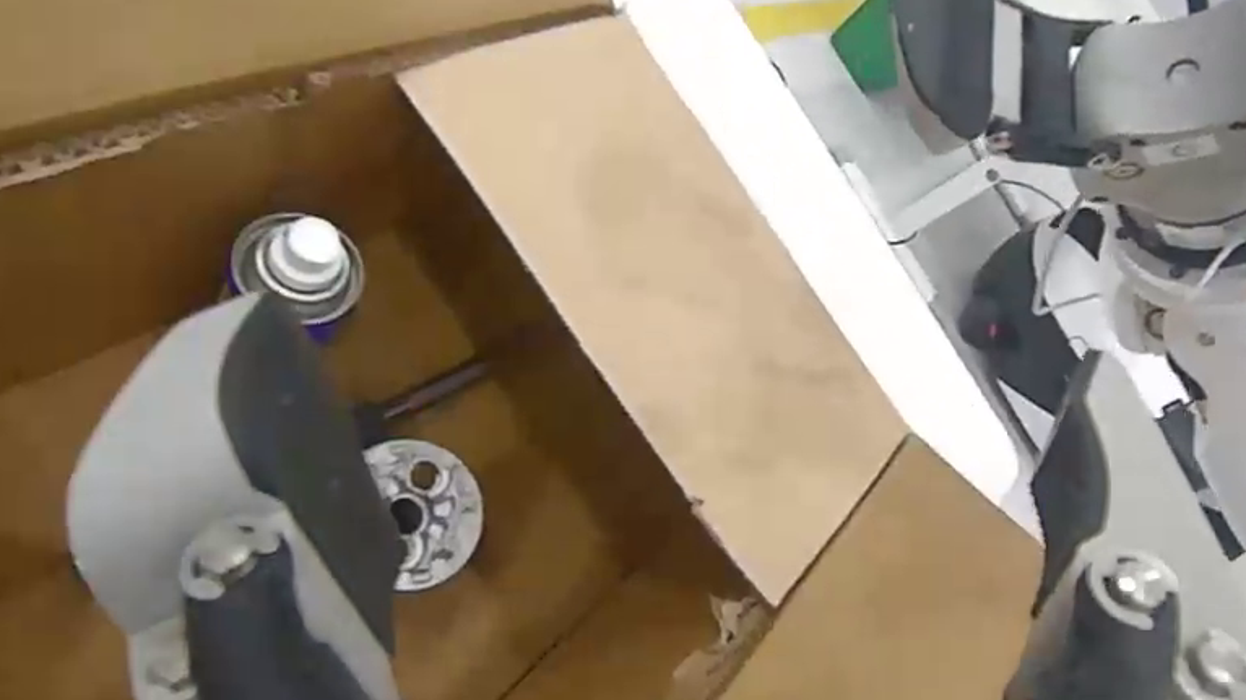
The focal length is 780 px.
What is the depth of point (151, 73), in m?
0.206
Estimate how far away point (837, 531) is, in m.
0.298
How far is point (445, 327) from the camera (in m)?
0.402
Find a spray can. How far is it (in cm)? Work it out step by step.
Pixel: (289, 255)
Opposite edges: (239, 232), (358, 300)
Apparent size = sqrt((358 - 239)^2 + (300 - 232)^2) = 137 px
Physical size ≈ 4.6 cm
Depth = focal length * physical size / apparent size = 780 * 4.6 / 137 = 26.2 cm
